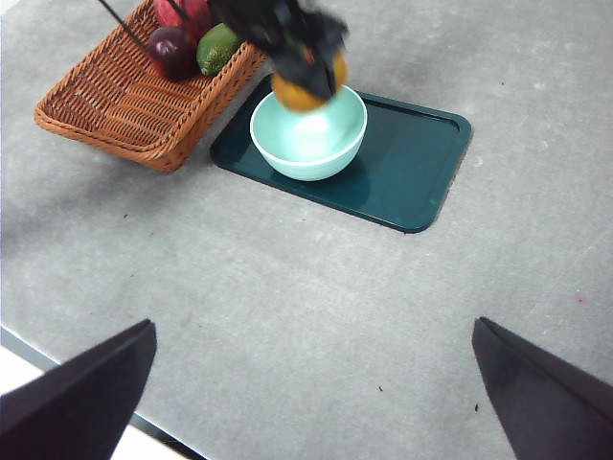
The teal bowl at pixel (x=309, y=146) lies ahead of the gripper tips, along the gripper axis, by 38.1 cm.
